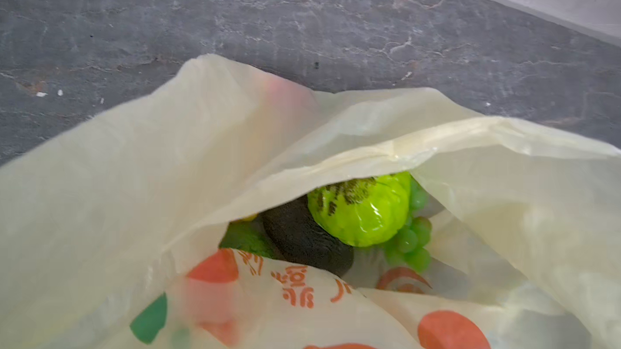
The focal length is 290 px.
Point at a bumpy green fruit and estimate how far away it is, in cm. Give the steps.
Position in the image: (359, 208)
Edges: (314, 219), (409, 205)
Apparent size = sqrt((409 - 314)^2 + (219 - 205)^2) = 96 px
Actual size: about 6.4 cm
Depth = focal length * actual size / apparent size = 290 * 6.4 / 96 = 19.3 cm
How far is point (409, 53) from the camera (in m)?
0.36
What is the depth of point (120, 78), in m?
0.27
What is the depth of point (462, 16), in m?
0.39
